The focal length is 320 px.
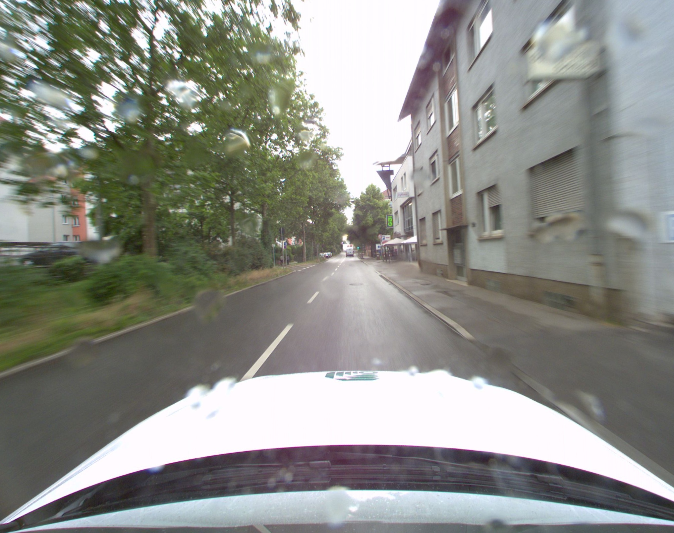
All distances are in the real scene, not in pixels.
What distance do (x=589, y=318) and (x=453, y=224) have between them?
8628 millimetres

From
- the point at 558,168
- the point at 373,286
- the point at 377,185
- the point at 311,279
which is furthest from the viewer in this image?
the point at 377,185

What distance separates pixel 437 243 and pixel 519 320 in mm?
10458

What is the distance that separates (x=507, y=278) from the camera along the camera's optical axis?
9139 mm

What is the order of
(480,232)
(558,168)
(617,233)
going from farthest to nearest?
(480,232) → (558,168) → (617,233)

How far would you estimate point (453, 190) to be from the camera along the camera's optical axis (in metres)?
14.0

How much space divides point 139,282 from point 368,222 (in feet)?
173

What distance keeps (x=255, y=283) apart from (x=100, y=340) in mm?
10171

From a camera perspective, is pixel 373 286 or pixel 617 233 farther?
pixel 373 286

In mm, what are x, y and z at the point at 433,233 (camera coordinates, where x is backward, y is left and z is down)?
(-16926, -5163, -1774)

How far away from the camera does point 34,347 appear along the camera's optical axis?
5.07m

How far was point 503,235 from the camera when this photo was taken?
9.07 meters

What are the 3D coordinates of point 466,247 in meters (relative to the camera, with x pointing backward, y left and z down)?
(-11.92, -4.88, -0.71)

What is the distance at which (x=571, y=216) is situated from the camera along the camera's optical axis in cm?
662

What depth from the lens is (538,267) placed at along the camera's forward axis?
752cm

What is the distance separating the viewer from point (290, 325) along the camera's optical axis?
6.90 m

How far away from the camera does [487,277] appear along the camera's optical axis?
10.5m

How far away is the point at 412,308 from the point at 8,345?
752cm

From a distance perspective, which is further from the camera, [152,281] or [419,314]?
[152,281]

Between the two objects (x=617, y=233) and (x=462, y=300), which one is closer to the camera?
(x=617, y=233)

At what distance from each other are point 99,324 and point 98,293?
8.38ft

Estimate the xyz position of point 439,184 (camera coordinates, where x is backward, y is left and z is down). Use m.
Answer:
(-15.06, -4.92, -3.90)

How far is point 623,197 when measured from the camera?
16.7ft
